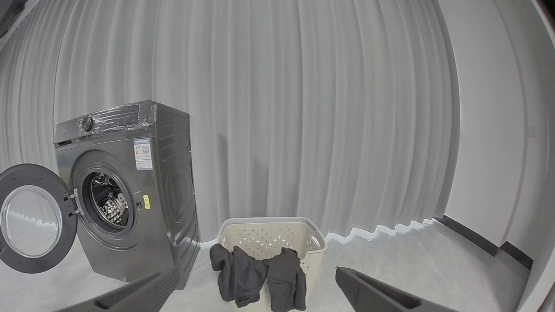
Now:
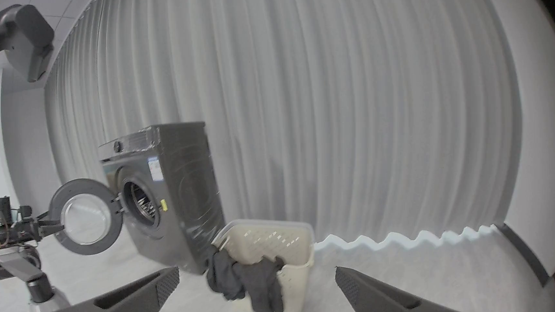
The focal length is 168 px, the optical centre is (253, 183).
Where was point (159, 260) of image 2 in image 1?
[124, 276]
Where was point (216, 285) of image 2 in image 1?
[233, 288]
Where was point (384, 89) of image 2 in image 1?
[356, 108]
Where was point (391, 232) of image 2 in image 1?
[353, 228]
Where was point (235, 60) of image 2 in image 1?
[233, 58]
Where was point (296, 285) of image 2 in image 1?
[312, 275]
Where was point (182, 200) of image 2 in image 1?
[168, 196]
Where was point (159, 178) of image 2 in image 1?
[147, 166]
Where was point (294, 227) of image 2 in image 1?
[292, 222]
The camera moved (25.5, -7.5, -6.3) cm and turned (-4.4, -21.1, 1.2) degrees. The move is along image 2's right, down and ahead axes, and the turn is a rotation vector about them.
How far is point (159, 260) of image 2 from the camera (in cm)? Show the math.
Match in image 1: (124, 276)
Lens distortion: too large to triangulate
Depth: about 98.4 cm
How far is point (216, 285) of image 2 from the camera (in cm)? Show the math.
Match in image 1: (233, 288)
Lens distortion: too large to triangulate
Depth: about 54.8 cm
